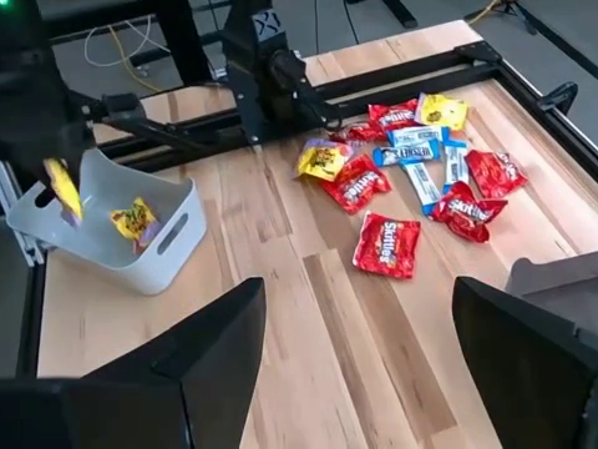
Prompt: Measure the spot at [197, 410] to the spot at [257, 250], straight line. [mm]
Response: 455

Prompt: Measure the spot at [81, 268] to the spot at [308, 308], straight line. [mm]
Response: 298

Prompt: Measure the spot at [594, 212] to the spot at [60, 48], straight line. [mm]
Response: 2972

Prompt: Let me know the depth of the spot at [277, 402]. [mm]
Response: 409

